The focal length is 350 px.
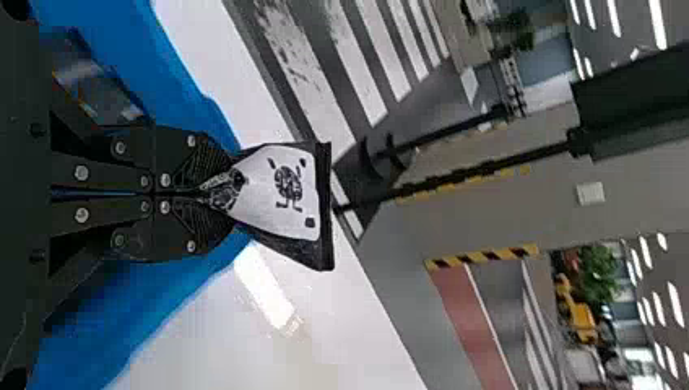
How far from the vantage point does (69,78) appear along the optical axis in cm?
25.2

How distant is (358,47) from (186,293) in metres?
2.731

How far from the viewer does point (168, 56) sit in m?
0.272

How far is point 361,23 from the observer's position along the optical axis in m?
2.858

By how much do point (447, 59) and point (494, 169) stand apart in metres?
4.786

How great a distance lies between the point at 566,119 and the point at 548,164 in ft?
1.535

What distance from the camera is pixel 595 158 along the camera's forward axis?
1.380 m

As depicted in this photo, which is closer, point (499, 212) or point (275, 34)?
point (275, 34)

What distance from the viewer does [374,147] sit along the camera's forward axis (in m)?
2.511

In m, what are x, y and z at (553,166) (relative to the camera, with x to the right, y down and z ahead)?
(1.217, -0.159, 2.041)

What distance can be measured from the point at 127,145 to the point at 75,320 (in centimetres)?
15.6

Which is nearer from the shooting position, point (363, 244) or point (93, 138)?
point (93, 138)

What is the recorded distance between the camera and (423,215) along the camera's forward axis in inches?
99.33

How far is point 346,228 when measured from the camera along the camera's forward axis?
1.938 meters

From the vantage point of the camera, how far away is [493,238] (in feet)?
7.859

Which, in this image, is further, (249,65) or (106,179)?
(249,65)

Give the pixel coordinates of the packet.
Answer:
(280, 190)

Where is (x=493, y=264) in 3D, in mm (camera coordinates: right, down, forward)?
(1946, 925, 4601)
